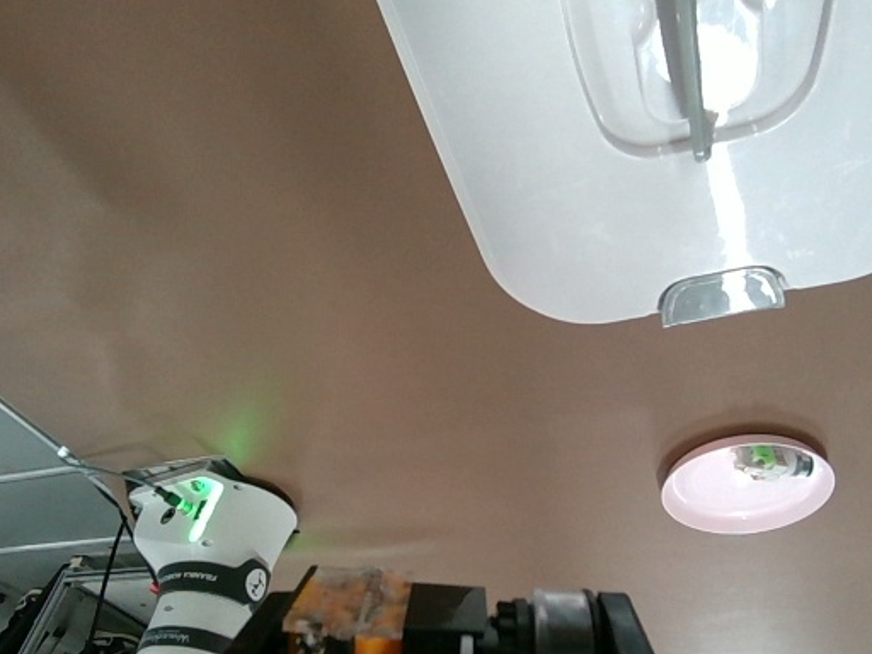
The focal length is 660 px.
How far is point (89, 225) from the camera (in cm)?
53.7
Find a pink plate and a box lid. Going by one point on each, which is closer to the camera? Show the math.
Pink plate: pixel (748, 482), depth: about 72.4 cm
Box lid: pixel (620, 181), depth: about 30.9 cm
Compare the depths: 30.9 < 72.4
Closer to the camera: box lid
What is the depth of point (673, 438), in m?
0.700
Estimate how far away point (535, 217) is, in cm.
32.8
